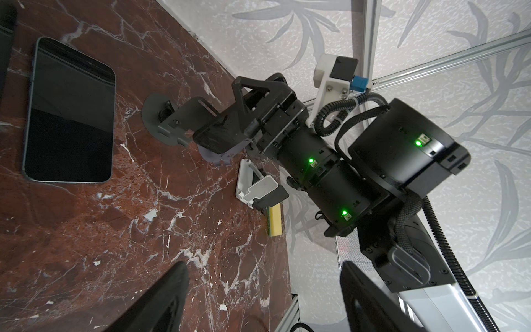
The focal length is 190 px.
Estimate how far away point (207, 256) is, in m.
0.368
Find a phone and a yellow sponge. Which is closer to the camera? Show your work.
Phone: at (70, 112), depth ≈ 21.3 cm
Yellow sponge: at (275, 215), depth ≈ 63.7 cm
Comparison: 21.3 < 63.7
Closer to the camera: phone
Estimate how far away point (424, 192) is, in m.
0.162
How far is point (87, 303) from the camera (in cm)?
20.3
